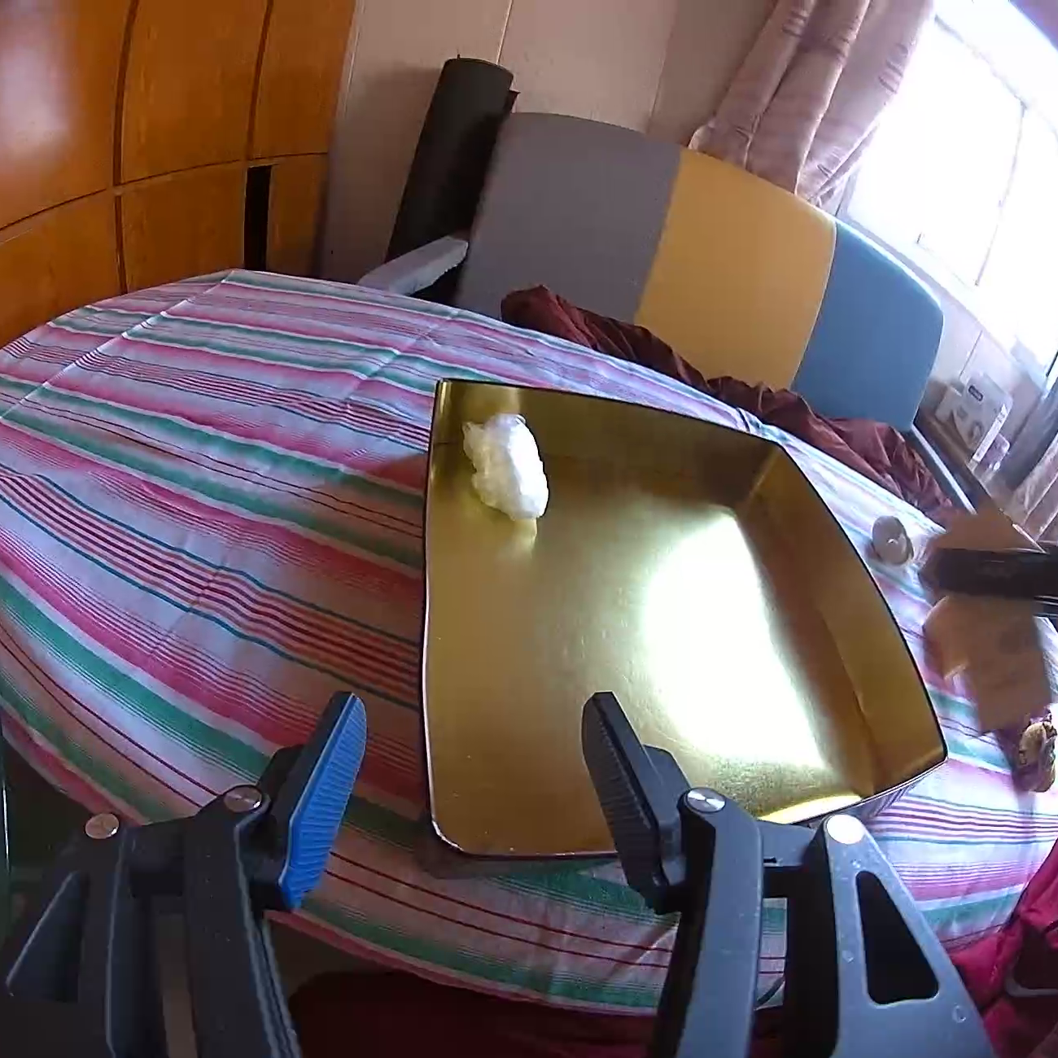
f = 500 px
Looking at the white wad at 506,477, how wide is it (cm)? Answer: 4.2
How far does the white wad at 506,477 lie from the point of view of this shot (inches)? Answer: 10.9
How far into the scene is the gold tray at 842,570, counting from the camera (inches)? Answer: 10.4
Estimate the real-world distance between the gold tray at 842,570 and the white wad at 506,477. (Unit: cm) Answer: 23.1
